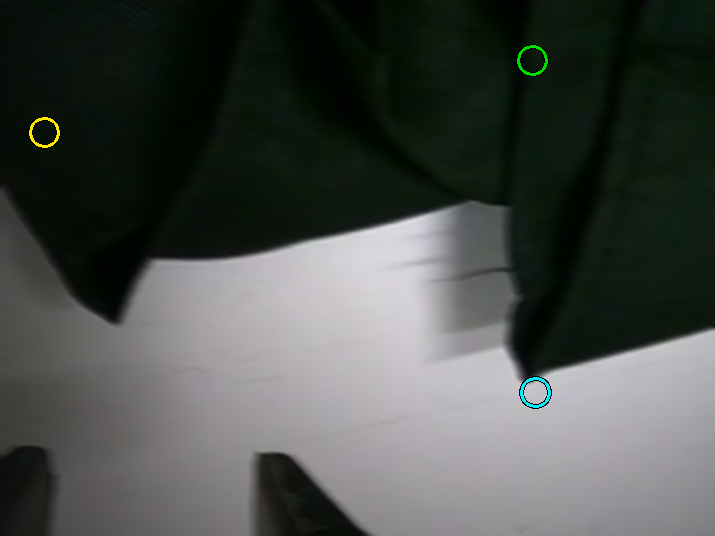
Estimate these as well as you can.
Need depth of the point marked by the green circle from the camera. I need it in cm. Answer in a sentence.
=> The distance from the camera to the point marked by the green circle is 20.6 centimeters.
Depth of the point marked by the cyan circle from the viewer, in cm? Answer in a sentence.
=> Seen from the camera, the point marked by the cyan circle lies at a depth of 28.6 centimeters.
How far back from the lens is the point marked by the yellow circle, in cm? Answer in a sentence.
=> The point marked by the yellow circle sits 16.6 centimeters from the camera.
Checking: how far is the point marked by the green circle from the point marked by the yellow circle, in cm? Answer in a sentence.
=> In the real scene, the point marked by the green circle and the point marked by the yellow circle are separated by 10.1 centimeters, point to point.
